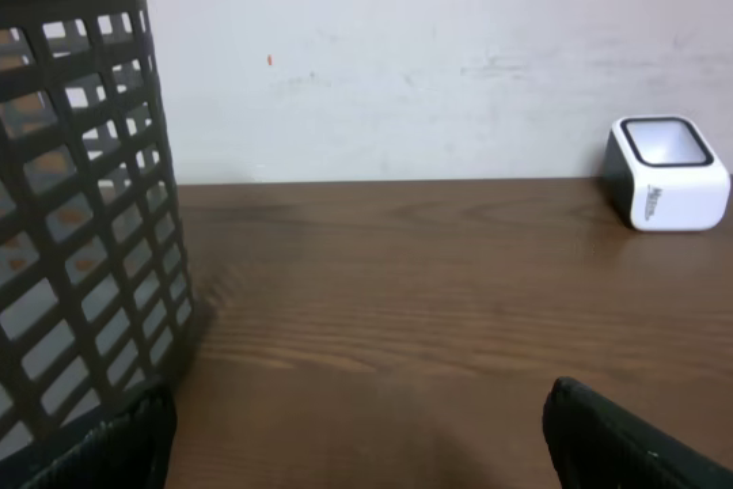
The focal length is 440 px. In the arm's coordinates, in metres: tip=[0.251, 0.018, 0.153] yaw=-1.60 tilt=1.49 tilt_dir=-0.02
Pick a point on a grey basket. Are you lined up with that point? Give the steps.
Grey basket: at (56, 296)
Going straight down, the gripper lands: below the image
Error right in the image ≈ -0.130 m
Error up in the image ≈ 0.084 m
Image right, in the arm's axes = (cos(yaw), sin(yaw)) = (cos(-1.60), sin(-1.60)) = (-0.029, -1.000)
Image up, in the arm's axes = (-sin(yaw), cos(yaw)) = (1.000, -0.029)
Move = error right × image right + error up × image up = -0.130 × (-0.029, -1.000) + 0.084 × (1.000, -0.029) = (0.088, 0.128) m
Goal = tip + move = (0.251, 0.018) + (0.088, 0.128) = (0.339, 0.146) m
Distance to move = √(0.088² + 0.128²) = 0.155 m
Lined up (within 0.02 m)? 0.155 ≥ 0.02, so no
